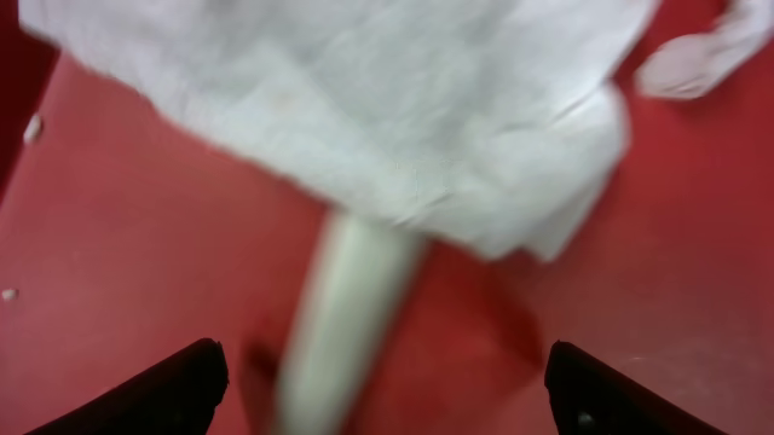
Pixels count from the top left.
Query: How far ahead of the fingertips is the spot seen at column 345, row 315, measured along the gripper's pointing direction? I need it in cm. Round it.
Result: 1 cm
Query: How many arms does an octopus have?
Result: An octopus has eight arms.
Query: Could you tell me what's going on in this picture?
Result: A close-up, blurry view shows a crumpled white sheet partly covering a pale stick-like object, with two dark gripper tips at the bottom edge.
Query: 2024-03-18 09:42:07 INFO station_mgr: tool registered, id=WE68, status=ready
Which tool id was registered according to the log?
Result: The id is WE68.
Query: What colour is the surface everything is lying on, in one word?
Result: Red
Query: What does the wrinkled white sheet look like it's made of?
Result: It looks like thin, soft paper, similar to a tissue.
